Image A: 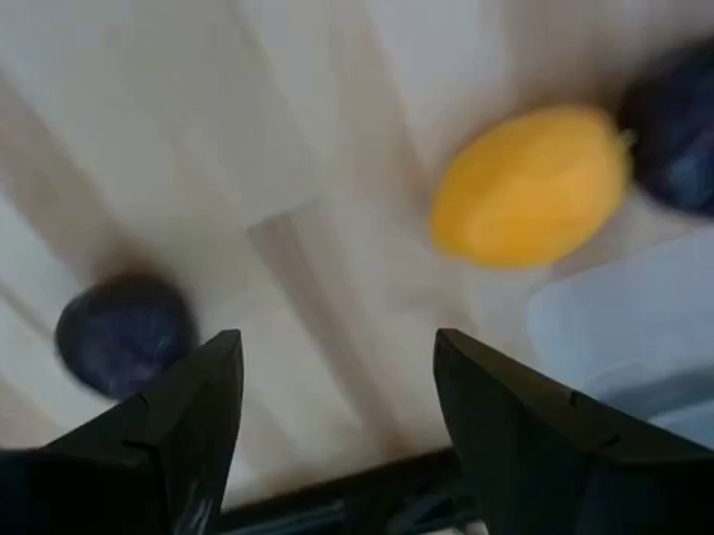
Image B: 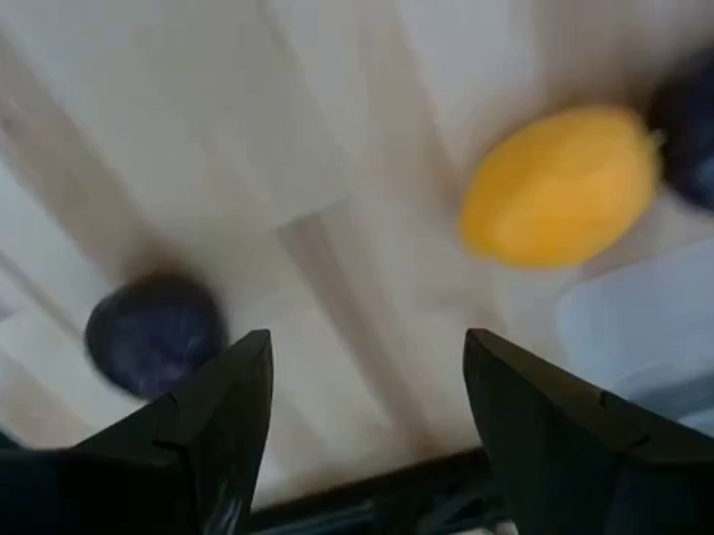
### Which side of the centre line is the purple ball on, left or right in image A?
Left

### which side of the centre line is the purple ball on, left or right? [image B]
Left

